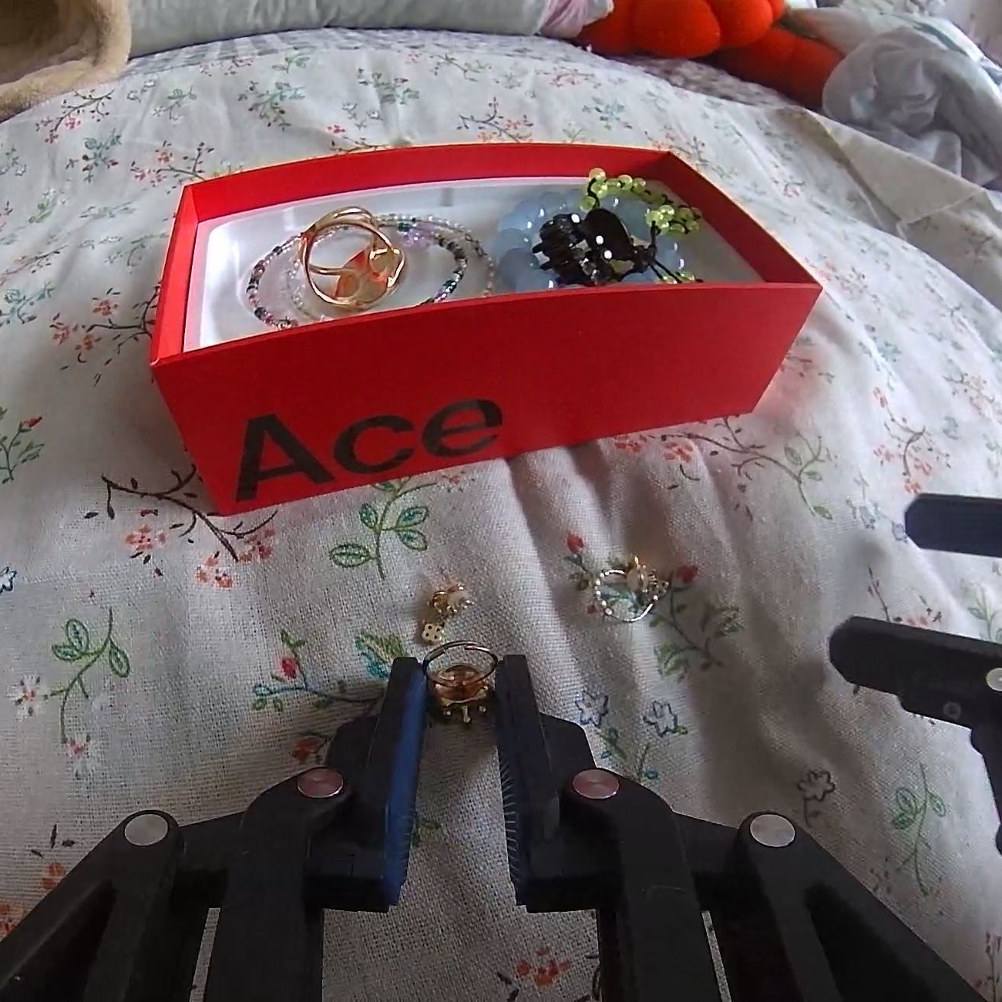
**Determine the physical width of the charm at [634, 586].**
1.7 cm

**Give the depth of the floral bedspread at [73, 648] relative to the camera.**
11.3 cm

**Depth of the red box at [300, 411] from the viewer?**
12.4 cm

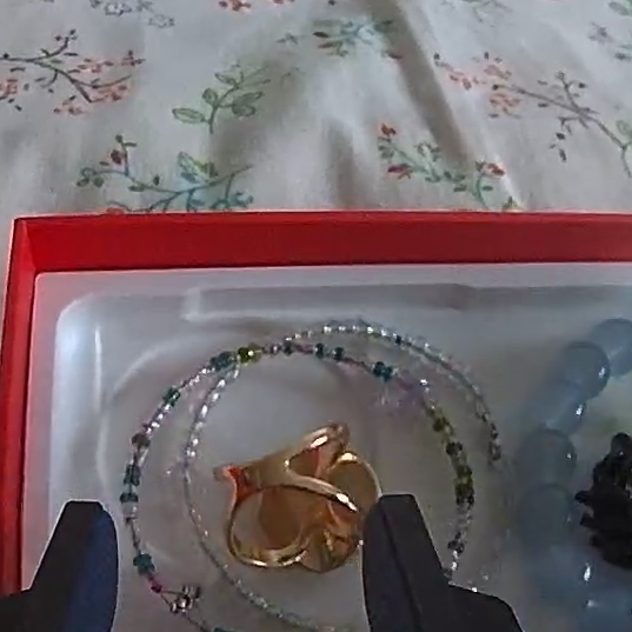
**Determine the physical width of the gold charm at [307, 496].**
2.7 cm

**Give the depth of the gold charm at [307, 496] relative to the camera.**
14.2 cm

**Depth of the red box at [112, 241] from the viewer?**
16.0 cm

